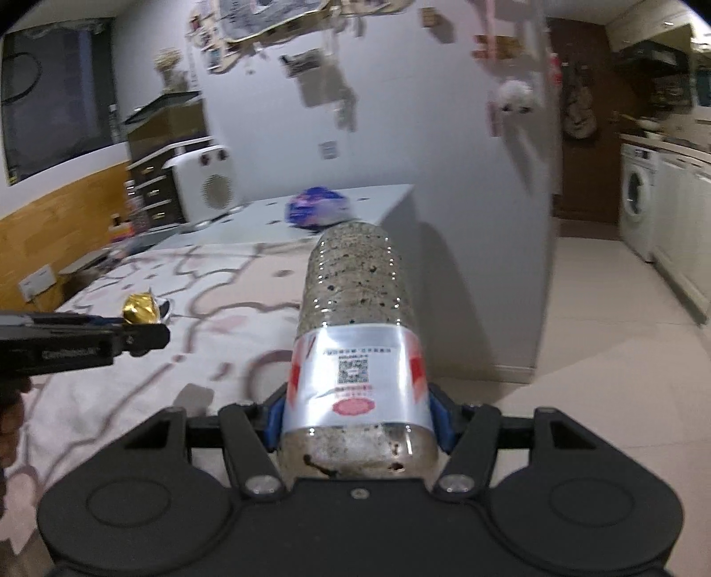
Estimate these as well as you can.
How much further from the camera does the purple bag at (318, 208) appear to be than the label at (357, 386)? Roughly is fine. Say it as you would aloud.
forty-nine centimetres
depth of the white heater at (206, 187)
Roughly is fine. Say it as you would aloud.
eighty-five centimetres
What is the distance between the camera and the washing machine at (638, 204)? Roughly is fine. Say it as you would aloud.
one hundred seventy-three centimetres
